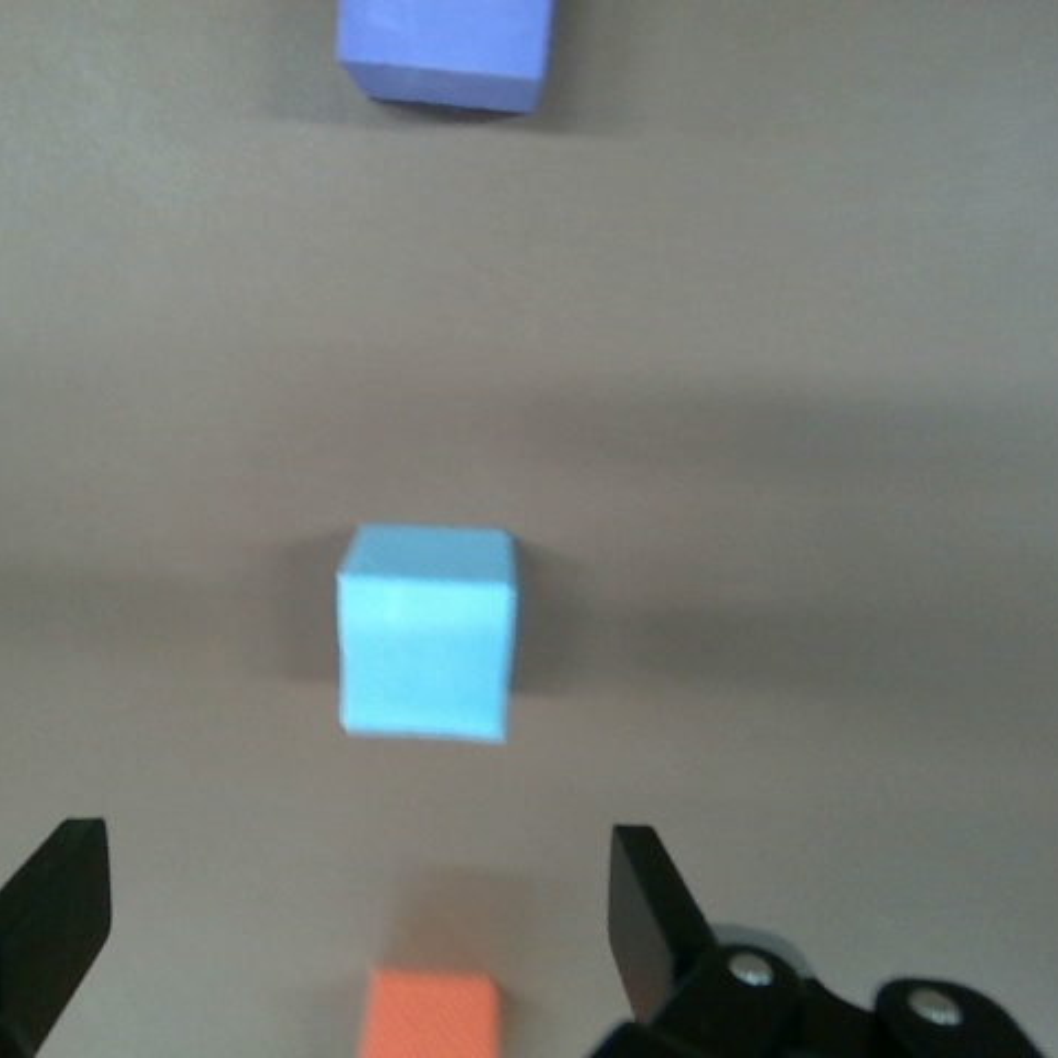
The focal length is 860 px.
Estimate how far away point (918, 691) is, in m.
0.363
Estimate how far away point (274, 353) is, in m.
0.335
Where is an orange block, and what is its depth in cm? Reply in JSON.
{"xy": [422, 1015], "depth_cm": 40.4}
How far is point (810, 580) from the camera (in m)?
0.350
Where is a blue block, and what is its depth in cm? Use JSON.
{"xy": [426, 607], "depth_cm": 30.1}
